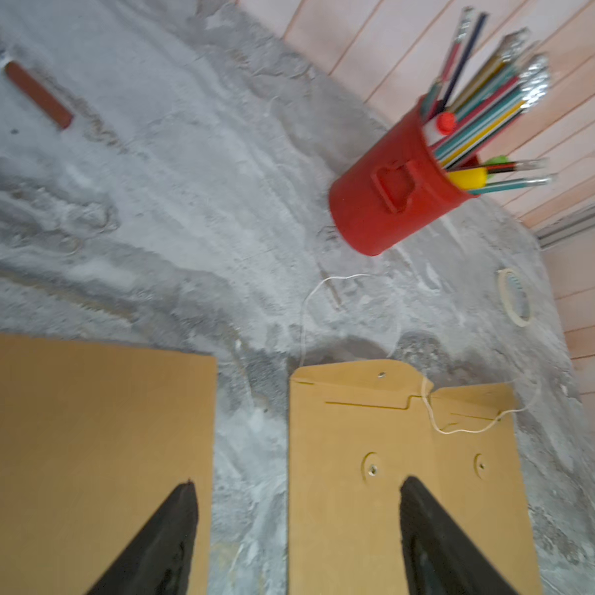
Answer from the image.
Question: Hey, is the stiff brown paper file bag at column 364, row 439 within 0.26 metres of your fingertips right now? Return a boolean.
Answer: True

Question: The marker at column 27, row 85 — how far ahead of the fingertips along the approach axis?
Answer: Approximately 7.2 inches

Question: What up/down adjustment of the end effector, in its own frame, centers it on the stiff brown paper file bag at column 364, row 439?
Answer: 5.3 inches down

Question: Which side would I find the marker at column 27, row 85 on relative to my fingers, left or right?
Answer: Left

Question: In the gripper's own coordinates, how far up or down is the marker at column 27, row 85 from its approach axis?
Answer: 4.3 inches up

